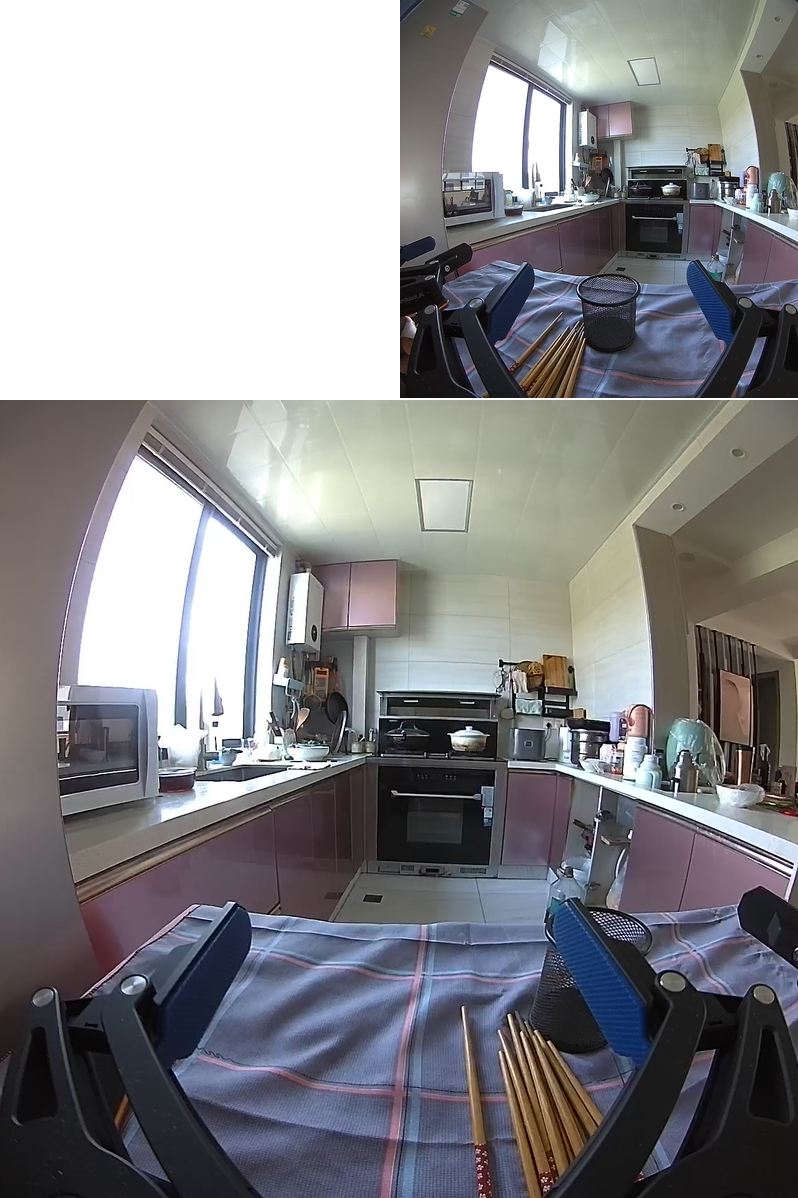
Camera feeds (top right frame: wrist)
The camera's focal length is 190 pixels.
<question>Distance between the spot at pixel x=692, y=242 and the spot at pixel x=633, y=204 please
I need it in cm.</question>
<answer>92.6</answer>
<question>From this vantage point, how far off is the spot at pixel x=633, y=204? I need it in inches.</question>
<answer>95.3</answer>
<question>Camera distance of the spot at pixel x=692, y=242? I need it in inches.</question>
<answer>84.5</answer>
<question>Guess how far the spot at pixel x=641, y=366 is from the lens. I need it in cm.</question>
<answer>17.1</answer>
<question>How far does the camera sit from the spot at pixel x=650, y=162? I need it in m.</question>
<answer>2.835</answer>
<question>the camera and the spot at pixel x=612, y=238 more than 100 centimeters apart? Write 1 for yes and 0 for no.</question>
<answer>1</answer>
